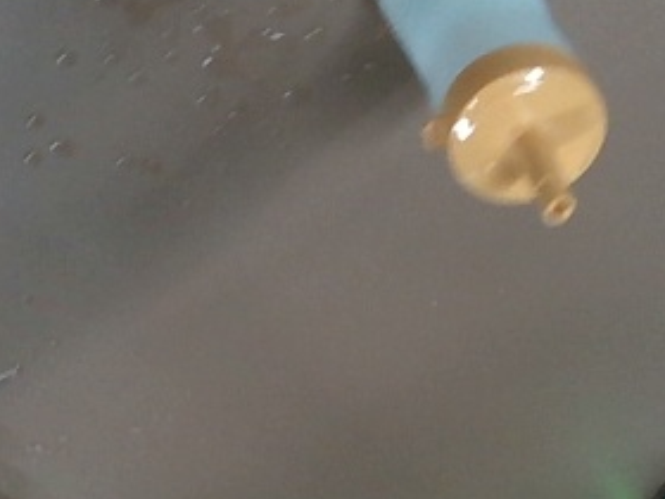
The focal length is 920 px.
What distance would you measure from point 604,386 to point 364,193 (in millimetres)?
236

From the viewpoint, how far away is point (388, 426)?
0.636 m

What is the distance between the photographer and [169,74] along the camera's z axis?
45.9 centimetres

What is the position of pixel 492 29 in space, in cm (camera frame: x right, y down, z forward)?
(5.8, -8.0, 33.4)

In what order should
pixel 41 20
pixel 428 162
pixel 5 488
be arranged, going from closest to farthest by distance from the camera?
pixel 41 20
pixel 428 162
pixel 5 488

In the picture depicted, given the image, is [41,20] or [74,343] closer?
[41,20]

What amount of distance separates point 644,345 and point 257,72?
31.8 centimetres

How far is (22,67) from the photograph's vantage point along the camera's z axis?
449mm

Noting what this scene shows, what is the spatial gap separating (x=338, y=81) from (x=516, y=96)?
17.8 cm

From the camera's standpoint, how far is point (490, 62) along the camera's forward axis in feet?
1.024

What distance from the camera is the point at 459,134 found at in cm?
31.3

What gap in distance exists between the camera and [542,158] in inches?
12.47

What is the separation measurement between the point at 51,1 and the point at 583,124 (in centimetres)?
25.9

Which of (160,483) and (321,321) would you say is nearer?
(321,321)

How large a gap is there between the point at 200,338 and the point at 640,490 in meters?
0.363

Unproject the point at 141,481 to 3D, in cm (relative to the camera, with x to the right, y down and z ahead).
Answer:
(-13.7, 16.6, 65.4)

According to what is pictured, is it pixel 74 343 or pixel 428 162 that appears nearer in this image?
pixel 428 162

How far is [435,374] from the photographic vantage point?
0.607m

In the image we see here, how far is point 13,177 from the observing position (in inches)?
19.24

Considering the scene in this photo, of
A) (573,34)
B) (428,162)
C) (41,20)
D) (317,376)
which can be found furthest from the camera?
(317,376)

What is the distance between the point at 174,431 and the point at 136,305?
116mm

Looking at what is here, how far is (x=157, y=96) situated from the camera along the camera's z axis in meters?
0.466

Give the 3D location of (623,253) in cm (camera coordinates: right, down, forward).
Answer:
(17.3, 0.2, 55.6)
